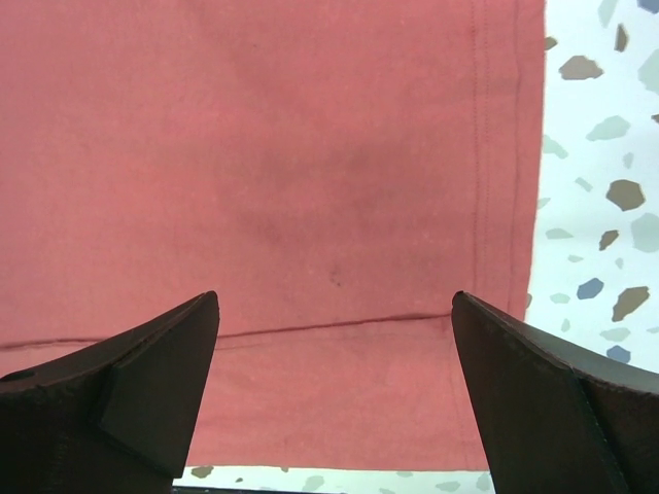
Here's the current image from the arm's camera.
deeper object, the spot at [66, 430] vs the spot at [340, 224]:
the spot at [340, 224]
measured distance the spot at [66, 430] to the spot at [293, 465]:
27.0 cm
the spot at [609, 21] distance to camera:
19.8 cm
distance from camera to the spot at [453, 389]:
27.0 cm
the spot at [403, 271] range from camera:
24.7 cm
